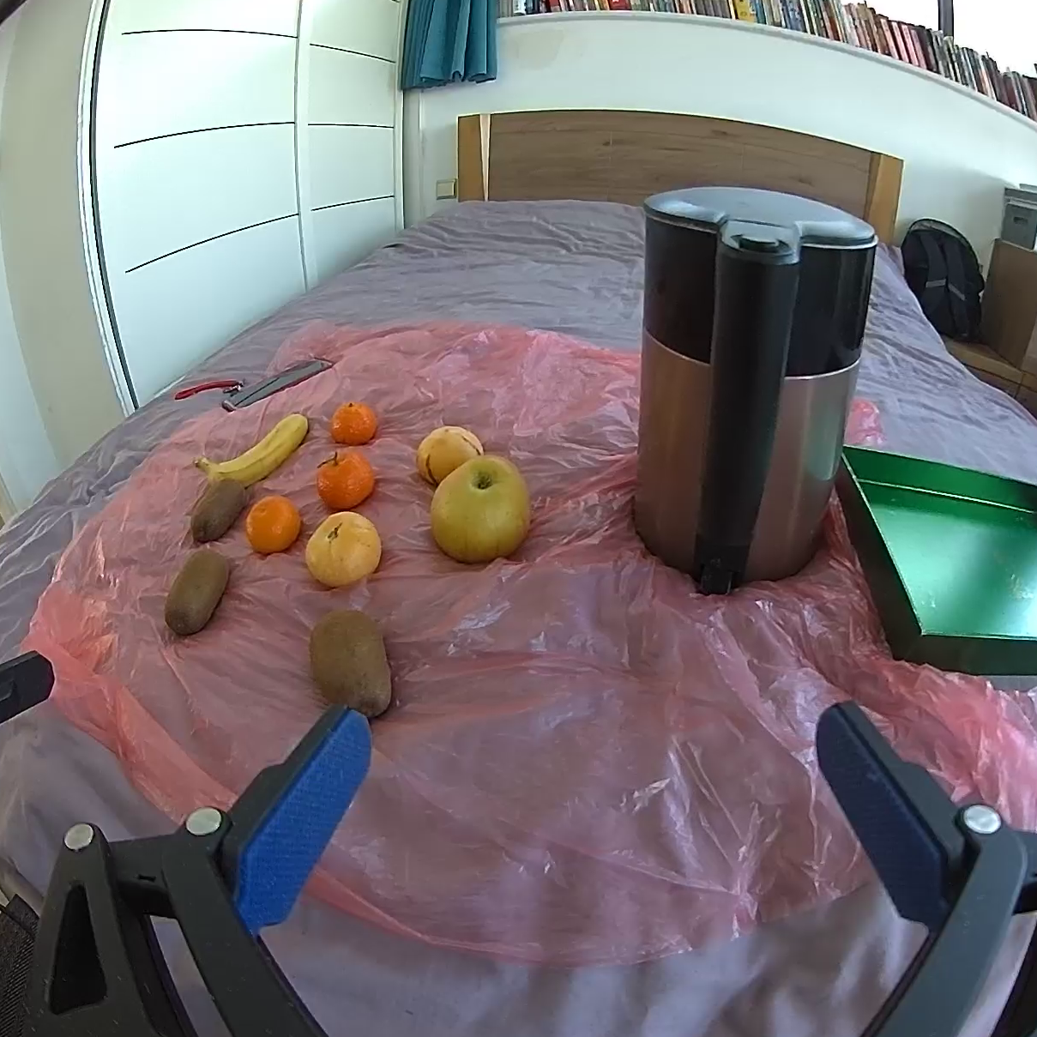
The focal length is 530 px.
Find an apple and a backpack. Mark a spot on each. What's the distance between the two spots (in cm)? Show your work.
Apple: pixel (479, 513), depth ≈ 33.7 cm
Backpack: pixel (945, 280), depth ≈ 129.6 cm
Difference across the image ≈ 152.7 cm
Depth difference = 129.6 − 33.7 = 95.9 cm
Distance = √(difference across the image² + depth difference²) = √(152.7² + 95.9²) = 180.3 cm
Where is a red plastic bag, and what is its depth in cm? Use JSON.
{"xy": [593, 780], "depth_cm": 22.0}
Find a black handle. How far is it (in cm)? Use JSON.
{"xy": [755, 257], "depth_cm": 16.0}
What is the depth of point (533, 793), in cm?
21.3
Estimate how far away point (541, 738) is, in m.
0.237
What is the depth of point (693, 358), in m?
0.259
